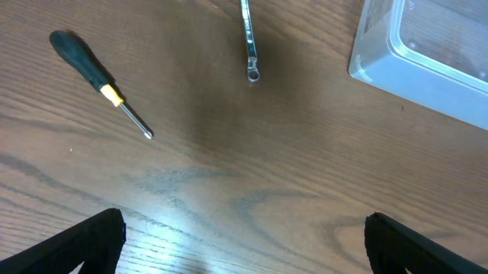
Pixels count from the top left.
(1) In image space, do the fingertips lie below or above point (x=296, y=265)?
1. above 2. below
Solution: 1. above
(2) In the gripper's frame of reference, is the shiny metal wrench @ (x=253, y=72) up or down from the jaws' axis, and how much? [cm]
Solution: 1.0cm up
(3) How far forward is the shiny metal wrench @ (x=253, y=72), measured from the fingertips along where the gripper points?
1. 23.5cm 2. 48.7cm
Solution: 1. 23.5cm
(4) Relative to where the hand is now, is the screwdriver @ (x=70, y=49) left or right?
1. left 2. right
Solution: 1. left
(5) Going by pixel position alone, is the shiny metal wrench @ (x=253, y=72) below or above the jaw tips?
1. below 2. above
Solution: 2. above
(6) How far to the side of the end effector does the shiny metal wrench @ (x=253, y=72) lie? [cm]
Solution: 1.0cm to the right
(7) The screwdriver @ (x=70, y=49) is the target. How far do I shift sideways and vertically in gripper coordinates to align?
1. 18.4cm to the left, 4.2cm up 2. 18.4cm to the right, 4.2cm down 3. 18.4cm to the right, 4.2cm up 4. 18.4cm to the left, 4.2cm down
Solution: 1. 18.4cm to the left, 4.2cm up
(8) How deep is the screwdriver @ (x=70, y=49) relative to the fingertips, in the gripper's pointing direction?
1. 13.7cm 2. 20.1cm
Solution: 2. 20.1cm
